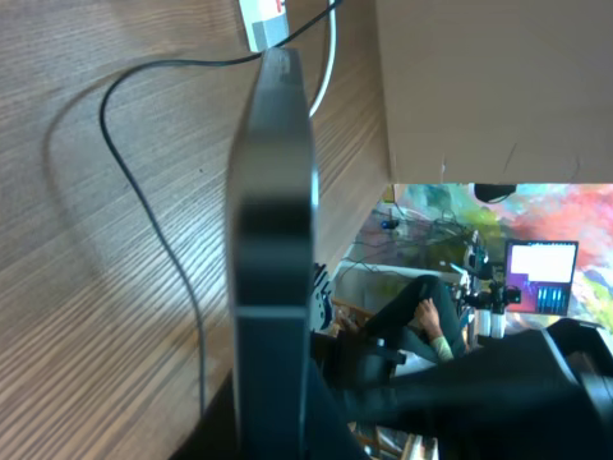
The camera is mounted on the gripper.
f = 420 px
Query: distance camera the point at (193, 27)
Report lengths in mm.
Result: 375 millimetres
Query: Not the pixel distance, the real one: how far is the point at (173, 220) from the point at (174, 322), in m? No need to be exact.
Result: 0.10 metres
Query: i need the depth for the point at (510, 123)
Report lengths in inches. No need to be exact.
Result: 30 inches
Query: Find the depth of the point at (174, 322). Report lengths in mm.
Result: 388 millimetres
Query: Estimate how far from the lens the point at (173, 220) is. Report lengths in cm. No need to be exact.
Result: 37 centimetres
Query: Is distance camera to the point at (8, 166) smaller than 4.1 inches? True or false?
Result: False
